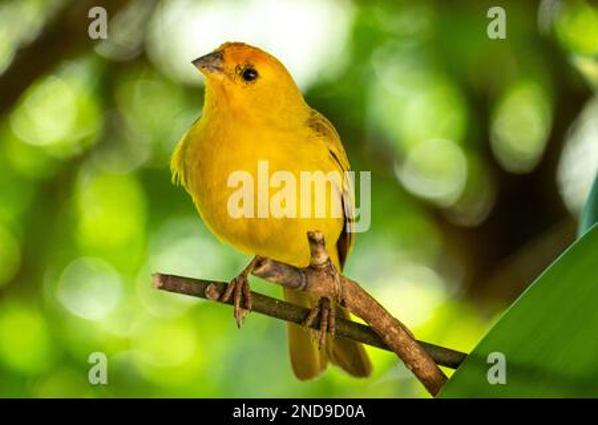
The perched bird at (x=286, y=146) sits 521 millimetres from the camera.
Between the surface at (x=291, y=226) and the thin twig at (x=297, y=316), the distance is 103 millimetres.
The distance between the lens and the thin twig at (x=297, y=316) is 421 millimetres.
As the crow flies, the perched bird at (x=286, y=146) to the surface at (x=275, y=141) is 5 millimetres.
The surface at (x=243, y=160) appears at a camera distance of 512 millimetres.
The estimated depth of the surface at (x=291, y=226) from the camera is 520 millimetres.
